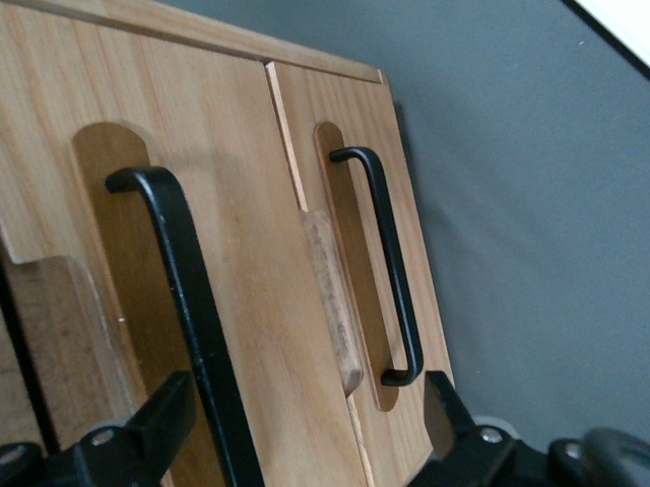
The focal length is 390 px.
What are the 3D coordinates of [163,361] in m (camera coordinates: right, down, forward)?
(-0.067, 0.047, 0.156)

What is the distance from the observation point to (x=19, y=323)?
0.124 meters

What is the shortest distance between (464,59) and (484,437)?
1.055ft

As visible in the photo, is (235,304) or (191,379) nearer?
(191,379)

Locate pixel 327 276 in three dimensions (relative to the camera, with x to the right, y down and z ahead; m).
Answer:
(-0.001, 0.021, 0.255)

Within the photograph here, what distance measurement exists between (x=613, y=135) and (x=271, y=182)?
25.3 centimetres

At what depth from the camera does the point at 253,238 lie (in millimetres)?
208

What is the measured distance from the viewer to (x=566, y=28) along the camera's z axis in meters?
0.286

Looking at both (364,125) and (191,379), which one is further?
(364,125)

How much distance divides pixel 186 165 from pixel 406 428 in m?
0.255

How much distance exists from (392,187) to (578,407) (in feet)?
0.843

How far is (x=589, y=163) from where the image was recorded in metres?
0.297

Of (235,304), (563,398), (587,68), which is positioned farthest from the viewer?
(563,398)

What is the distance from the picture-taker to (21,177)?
0.421 feet

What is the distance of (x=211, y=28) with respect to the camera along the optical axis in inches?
8.20

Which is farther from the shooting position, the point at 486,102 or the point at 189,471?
the point at 486,102

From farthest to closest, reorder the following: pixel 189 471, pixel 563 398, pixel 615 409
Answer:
pixel 563 398 → pixel 615 409 → pixel 189 471

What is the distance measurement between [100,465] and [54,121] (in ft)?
0.386

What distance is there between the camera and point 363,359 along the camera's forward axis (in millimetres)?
272

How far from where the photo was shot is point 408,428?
0.310 meters

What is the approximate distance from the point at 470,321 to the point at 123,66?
0.350 metres

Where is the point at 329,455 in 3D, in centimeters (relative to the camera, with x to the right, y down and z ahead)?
(0.0, 12.5, 23.0)

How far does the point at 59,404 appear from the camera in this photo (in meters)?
0.129
